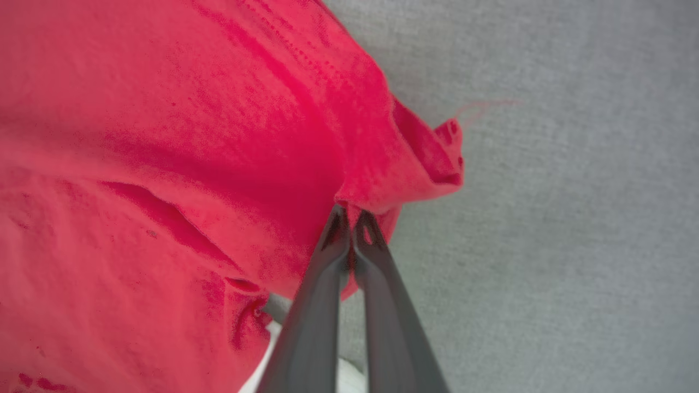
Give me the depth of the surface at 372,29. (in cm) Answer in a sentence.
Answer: In this image, the depth of the surface at 372,29 is roughly 10.0 cm.
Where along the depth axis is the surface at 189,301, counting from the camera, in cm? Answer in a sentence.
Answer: In this image, the depth of the surface at 189,301 is roughly 13.1 cm.
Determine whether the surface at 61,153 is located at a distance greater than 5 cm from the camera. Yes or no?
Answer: yes
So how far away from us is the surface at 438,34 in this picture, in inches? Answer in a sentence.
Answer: The surface at 438,34 sits 4.0 in from the camera.
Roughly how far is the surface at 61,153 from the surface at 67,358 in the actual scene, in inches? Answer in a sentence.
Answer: The 3D distance between the surface at 61,153 and the surface at 67,358 comes to 5.1 in.
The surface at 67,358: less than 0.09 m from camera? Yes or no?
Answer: no
